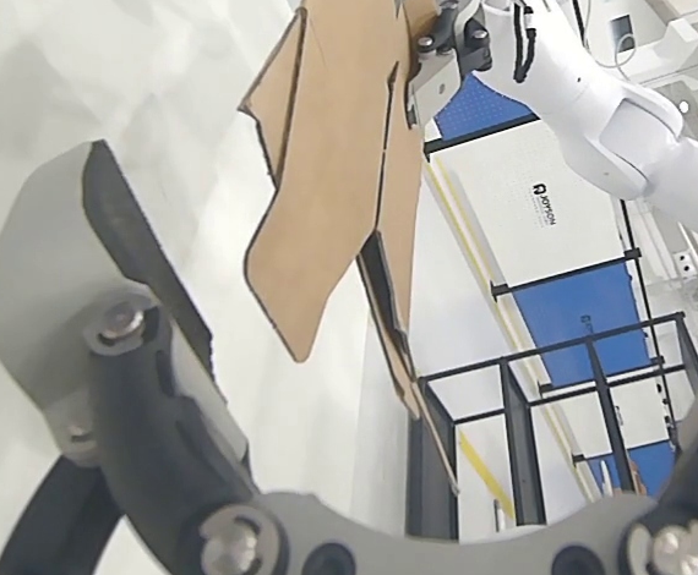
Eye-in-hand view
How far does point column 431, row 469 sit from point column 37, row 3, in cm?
Approx. 223.5 cm.

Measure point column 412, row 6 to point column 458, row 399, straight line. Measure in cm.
Approx. 273.9 cm.

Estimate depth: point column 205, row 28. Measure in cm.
Approx. 44.3 cm.

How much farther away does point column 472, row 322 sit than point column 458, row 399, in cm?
Approx. 80.4 cm.

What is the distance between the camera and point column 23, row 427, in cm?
Approx. 26.3 cm.

